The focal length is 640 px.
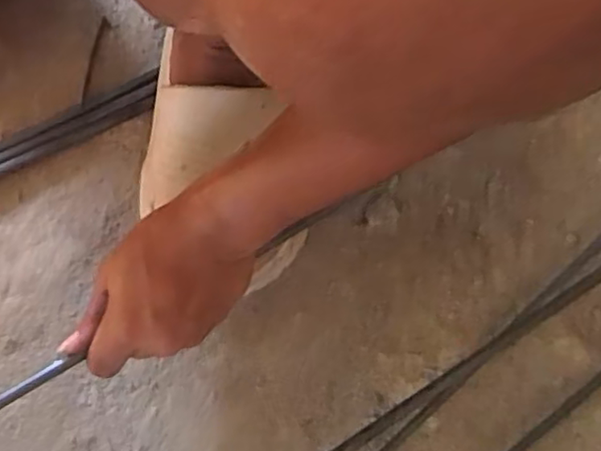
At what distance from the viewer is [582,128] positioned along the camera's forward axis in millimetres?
550

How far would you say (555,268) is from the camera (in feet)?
1.694

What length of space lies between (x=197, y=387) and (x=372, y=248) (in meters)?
0.168

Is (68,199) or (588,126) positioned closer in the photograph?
(68,199)

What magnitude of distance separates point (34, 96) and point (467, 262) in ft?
1.178

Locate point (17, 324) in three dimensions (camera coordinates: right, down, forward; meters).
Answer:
(-0.206, 0.071, 0.431)

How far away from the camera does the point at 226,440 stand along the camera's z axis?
436 millimetres

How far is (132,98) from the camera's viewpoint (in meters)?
0.496

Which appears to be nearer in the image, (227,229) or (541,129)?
(227,229)

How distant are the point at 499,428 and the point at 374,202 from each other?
0.185 meters

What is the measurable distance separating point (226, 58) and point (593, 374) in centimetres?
33.7

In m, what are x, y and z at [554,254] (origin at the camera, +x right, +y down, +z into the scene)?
(0.183, 0.025, 0.520)

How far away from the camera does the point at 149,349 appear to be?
0.372 metres

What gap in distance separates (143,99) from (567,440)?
397 mm

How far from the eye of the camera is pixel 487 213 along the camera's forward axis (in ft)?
1.727

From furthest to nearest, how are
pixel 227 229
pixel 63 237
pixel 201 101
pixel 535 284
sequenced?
pixel 535 284 > pixel 63 237 > pixel 201 101 > pixel 227 229

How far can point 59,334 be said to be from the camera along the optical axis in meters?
0.437

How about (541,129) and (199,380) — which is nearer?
(199,380)

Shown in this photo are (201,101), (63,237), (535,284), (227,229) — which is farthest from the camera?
(535,284)

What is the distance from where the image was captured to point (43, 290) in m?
0.443

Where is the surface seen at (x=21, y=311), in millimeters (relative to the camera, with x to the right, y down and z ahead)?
(-204, 62, 434)

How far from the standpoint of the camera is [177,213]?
1.219 ft

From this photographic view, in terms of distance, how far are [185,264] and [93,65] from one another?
0.740 feet
